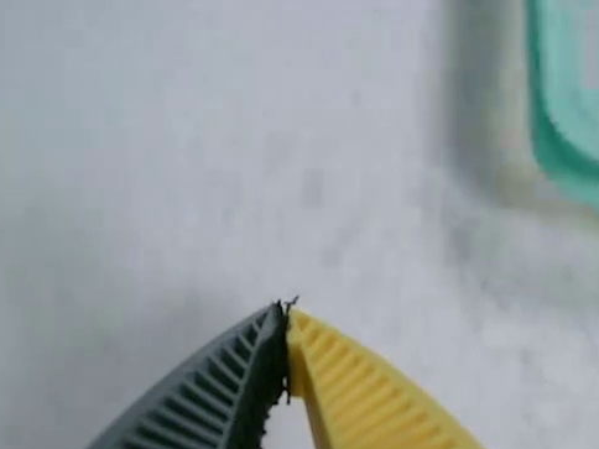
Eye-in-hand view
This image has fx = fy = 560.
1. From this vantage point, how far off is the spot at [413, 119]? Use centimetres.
22.6 cm
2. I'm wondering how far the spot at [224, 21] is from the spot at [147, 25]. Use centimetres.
3.7 cm
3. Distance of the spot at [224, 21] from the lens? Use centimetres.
25.9 cm
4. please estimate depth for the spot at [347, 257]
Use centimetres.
21.0 cm
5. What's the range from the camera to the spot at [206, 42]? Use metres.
0.257 m
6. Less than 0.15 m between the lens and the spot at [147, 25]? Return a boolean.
False
